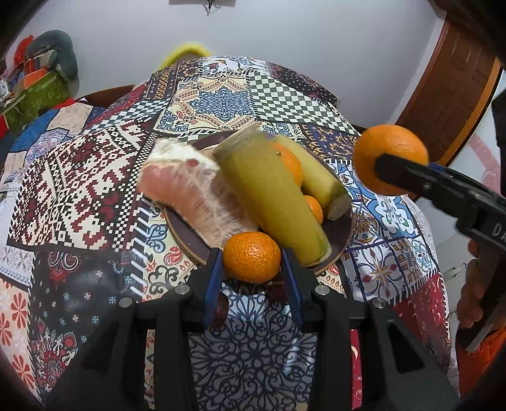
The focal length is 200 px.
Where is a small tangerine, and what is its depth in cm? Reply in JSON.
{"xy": [252, 256], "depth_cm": 10.6}
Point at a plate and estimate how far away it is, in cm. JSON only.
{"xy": [342, 228], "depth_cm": 17.7}
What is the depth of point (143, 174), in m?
0.132
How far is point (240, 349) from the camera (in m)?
0.105
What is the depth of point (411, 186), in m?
0.086
